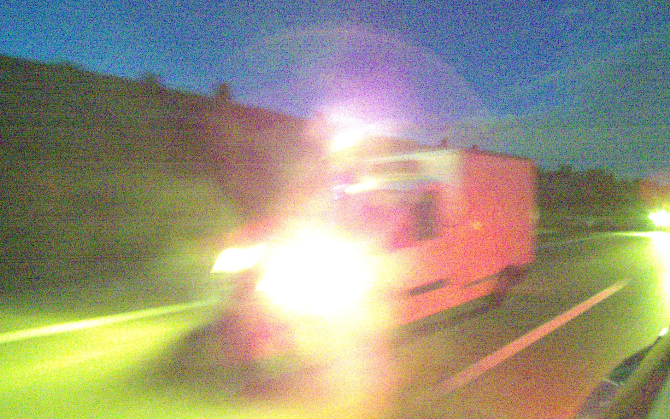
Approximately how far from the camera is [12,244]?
970cm

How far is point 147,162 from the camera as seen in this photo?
51.4ft

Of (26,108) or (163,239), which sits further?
(26,108)

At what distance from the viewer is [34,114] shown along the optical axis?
49.3 feet

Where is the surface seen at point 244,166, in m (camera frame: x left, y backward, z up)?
(4.94, -19.06, 2.27)

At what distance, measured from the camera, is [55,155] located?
13.7m

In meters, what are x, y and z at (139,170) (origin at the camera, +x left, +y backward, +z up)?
(8.20, -14.66, 1.55)

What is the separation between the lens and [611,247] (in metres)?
13.9

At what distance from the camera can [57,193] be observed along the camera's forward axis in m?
11.9

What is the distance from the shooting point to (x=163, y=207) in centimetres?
1347

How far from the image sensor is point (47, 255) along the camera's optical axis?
9.62 m

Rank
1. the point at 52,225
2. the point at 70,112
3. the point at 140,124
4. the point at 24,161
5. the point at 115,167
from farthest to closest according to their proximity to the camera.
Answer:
the point at 140,124 → the point at 70,112 → the point at 115,167 → the point at 24,161 → the point at 52,225

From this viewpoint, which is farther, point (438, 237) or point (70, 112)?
point (70, 112)

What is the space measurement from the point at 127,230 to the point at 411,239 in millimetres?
11294

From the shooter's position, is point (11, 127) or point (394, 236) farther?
point (11, 127)

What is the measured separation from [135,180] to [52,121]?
5.34 metres

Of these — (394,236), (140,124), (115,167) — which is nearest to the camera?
(394,236)

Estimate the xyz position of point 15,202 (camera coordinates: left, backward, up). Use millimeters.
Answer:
(9966, -10877, 208)

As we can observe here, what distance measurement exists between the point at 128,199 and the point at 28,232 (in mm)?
3168

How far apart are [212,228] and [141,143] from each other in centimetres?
665

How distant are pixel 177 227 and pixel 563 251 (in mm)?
13807

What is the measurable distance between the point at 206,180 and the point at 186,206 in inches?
103

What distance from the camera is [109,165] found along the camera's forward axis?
14668mm
